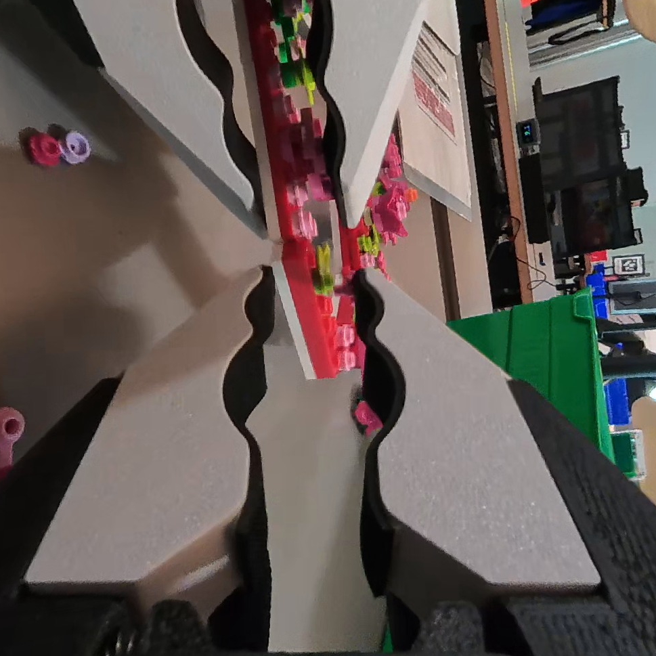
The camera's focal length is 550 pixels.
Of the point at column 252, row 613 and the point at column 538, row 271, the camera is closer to the point at column 252, row 613.
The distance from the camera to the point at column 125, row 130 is 15.3 cm.
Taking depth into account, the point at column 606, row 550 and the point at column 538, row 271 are 178.1 cm apart.
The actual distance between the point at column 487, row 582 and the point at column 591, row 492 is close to 2.2 cm.
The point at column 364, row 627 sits 25.7 cm from the camera.
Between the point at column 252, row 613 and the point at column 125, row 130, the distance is 15.7 cm.
